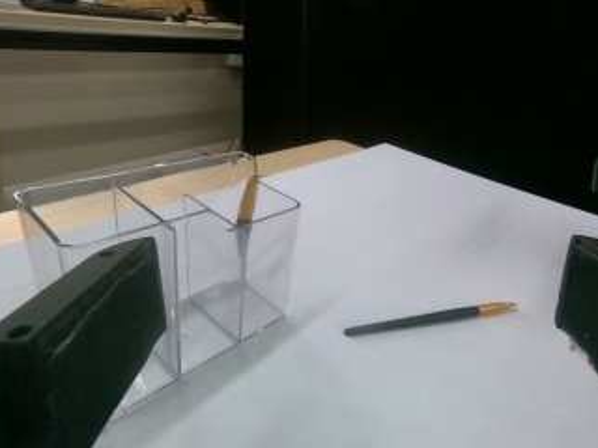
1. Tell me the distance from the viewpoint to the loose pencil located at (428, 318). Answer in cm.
28.6
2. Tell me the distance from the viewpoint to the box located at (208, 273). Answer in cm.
20.3
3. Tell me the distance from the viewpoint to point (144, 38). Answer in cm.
104.7
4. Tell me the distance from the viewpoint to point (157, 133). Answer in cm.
164.9
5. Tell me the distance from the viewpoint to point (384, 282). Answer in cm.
32.7
